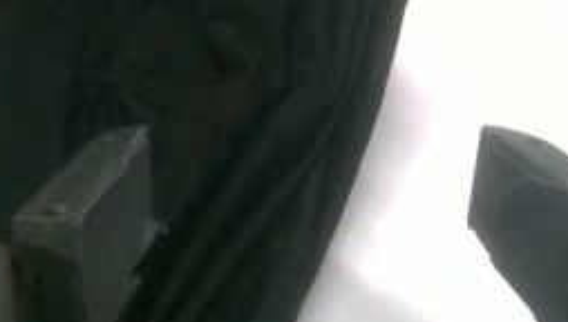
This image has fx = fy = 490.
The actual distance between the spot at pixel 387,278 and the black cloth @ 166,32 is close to 11.3 cm.
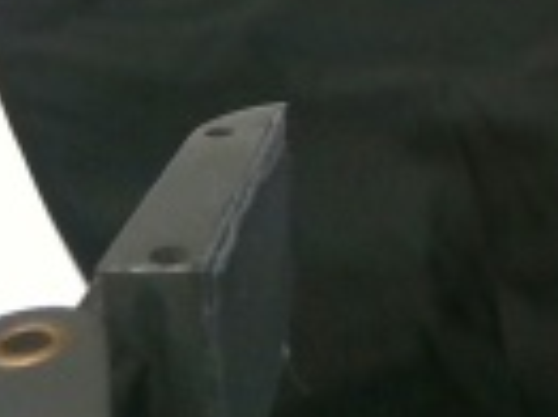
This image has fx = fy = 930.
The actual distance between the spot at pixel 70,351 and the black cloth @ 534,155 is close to 13.9 cm.
